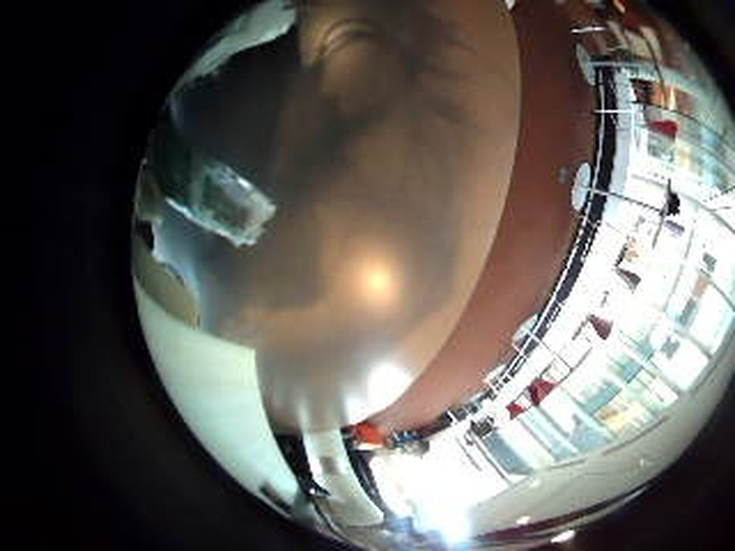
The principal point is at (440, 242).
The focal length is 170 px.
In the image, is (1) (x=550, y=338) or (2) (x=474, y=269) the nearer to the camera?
(2) (x=474, y=269)

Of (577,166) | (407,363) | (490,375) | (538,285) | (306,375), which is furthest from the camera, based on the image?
(490,375)

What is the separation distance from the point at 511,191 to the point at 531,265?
0.933m

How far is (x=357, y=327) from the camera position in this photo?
0.081m

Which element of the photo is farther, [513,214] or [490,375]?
[490,375]

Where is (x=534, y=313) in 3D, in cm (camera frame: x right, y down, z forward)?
(145.7, 111.5, 239.3)

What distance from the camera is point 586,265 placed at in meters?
1.948

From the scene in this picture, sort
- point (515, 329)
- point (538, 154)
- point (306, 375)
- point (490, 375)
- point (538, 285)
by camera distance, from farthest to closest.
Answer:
point (490, 375)
point (515, 329)
point (538, 285)
point (538, 154)
point (306, 375)

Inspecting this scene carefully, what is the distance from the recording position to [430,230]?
7.9 cm

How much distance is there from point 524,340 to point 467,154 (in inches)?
142.67

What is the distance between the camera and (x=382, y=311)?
3.30 inches

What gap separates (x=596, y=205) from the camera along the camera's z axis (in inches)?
70.73

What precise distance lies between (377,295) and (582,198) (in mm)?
2485

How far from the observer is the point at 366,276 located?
0.072m

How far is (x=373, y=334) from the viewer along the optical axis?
88 mm

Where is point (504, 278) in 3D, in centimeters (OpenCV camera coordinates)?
(57.5, 33.3, 150.7)

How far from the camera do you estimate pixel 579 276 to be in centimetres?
202.2

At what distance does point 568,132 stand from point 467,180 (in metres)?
1.929

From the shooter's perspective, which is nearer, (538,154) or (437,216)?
(437,216)

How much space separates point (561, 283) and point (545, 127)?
2.195 metres

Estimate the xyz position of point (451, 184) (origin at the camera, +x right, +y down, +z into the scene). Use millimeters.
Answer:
(4, -26, 74)

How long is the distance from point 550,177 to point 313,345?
1.707m

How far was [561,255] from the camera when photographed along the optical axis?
80.13 inches
